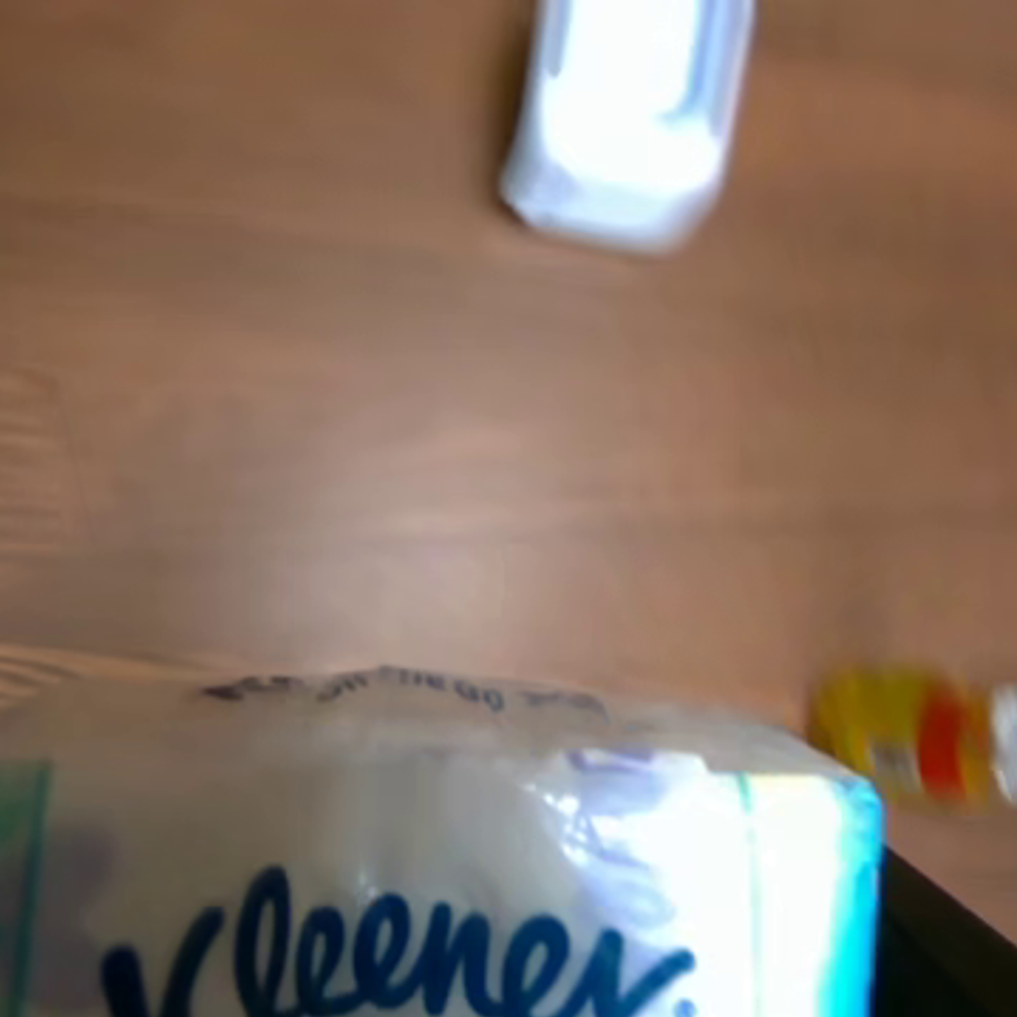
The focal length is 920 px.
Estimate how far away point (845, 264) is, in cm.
51.6
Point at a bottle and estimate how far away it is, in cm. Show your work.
Pixel: (961, 746)
Opposite edges: (993, 804), (1006, 686)
Apparent span = sqrt((1006 - 993)^2 + (804 - 686)^2) = 119 px
Physical span ≈ 4.6 cm
Distance from the camera = focal length * physical span / apparent span = 920 * 4.6 / 119 = 35.6 cm
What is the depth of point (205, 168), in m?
0.45
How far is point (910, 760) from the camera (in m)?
0.40
